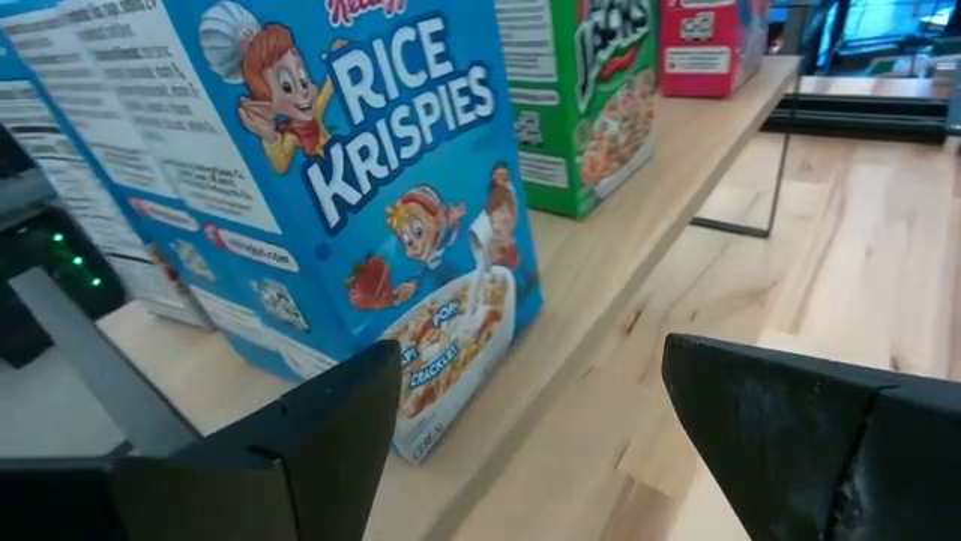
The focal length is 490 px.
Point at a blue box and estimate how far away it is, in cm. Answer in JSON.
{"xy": [319, 107], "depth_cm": 9.0}
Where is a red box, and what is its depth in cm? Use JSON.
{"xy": [712, 29], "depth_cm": 26.8}
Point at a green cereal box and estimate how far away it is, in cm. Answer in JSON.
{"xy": [578, 42], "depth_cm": 17.4}
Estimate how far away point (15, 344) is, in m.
1.84
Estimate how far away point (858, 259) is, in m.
0.37
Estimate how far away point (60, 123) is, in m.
0.15
